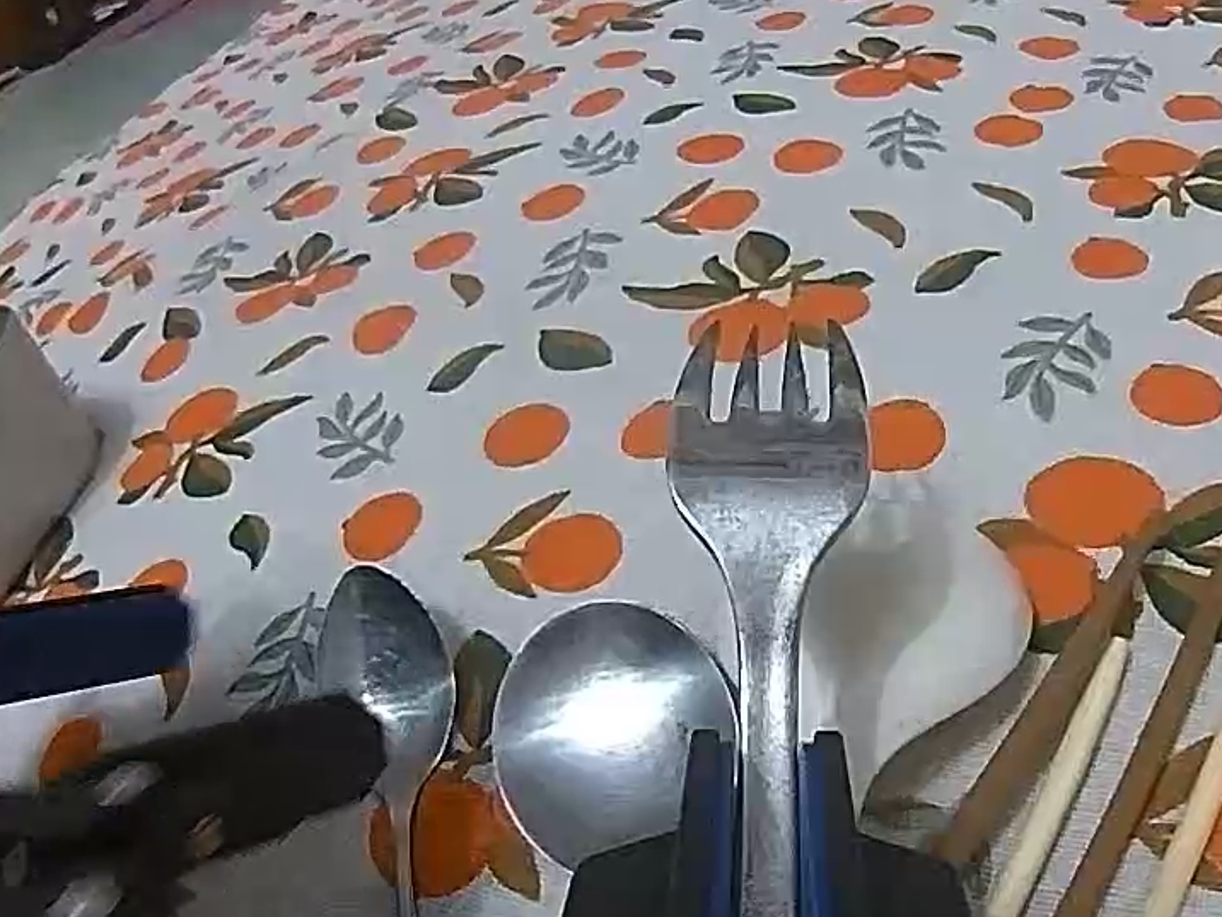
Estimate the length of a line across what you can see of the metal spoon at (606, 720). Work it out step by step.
Real size ≈ 4.4 cm
Edges: (532, 841), (670, 619)
Apparent size = √((670 - 532)² + (841 - 619)²) = 261 px
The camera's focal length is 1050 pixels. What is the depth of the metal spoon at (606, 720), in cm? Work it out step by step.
Depth = focal length · real size / apparent size = 1050 · 4.4 / 261 = 17.7 cm
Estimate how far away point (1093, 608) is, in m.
0.182
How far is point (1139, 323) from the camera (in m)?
0.232
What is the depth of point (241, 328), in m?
0.314
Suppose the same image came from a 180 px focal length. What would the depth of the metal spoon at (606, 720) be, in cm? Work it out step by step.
Depth = focal length · real size / apparent size = 180 · 4.4 / 261 = 3.0 cm
